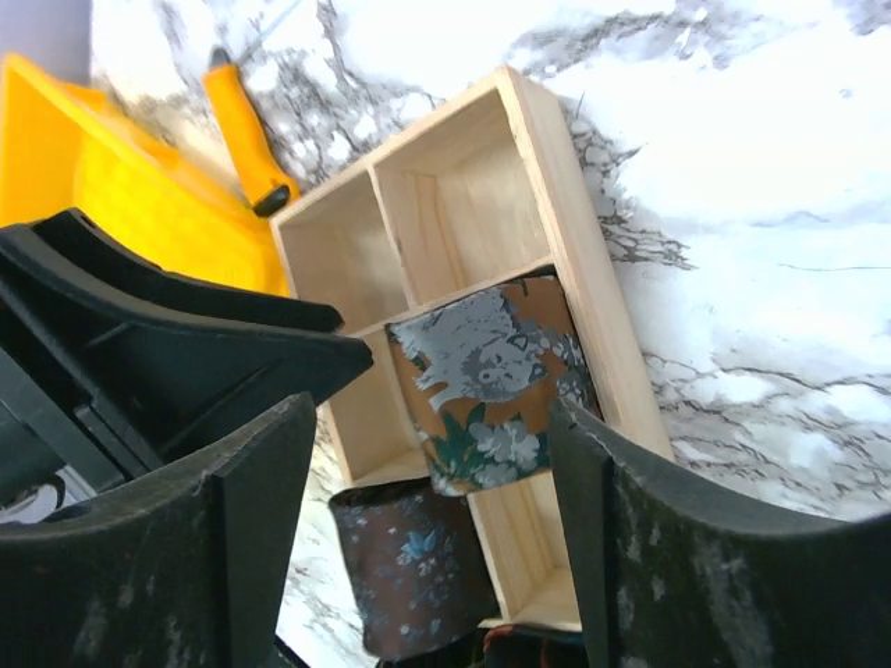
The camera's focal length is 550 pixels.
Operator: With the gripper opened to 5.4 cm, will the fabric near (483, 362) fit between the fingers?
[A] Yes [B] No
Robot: B
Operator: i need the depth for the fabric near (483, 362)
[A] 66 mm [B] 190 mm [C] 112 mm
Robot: B
